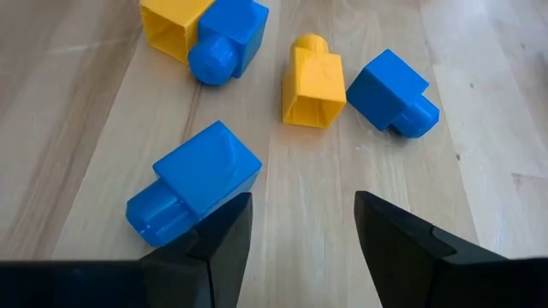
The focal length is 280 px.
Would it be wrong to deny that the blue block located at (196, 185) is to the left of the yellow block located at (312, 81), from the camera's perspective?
Yes.

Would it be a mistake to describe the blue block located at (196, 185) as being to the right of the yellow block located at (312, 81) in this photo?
Yes.

